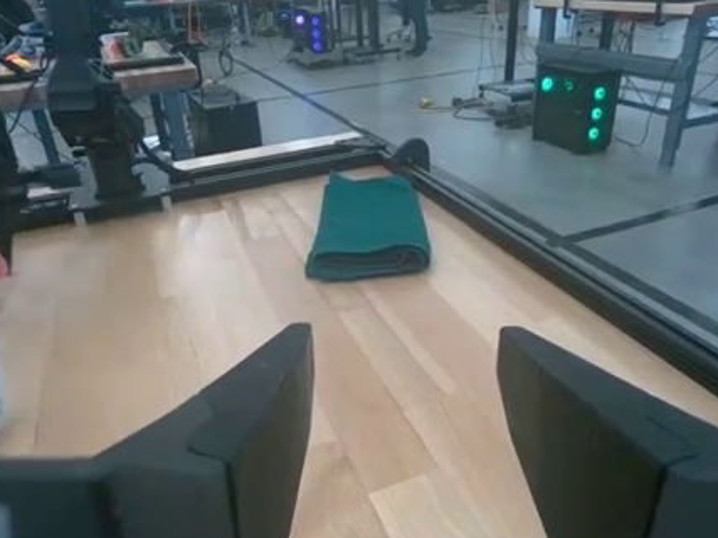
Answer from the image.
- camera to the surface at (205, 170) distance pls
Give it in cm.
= 78.8
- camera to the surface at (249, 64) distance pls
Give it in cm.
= 492.5
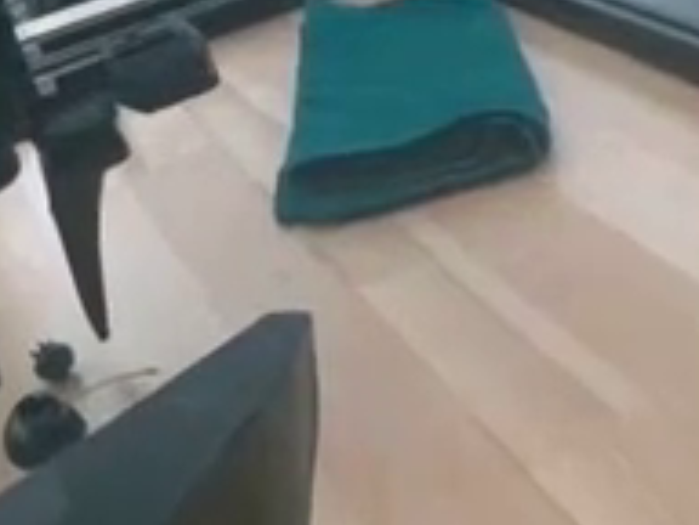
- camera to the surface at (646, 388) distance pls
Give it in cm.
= 35.6
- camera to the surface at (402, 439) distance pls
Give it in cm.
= 36.6
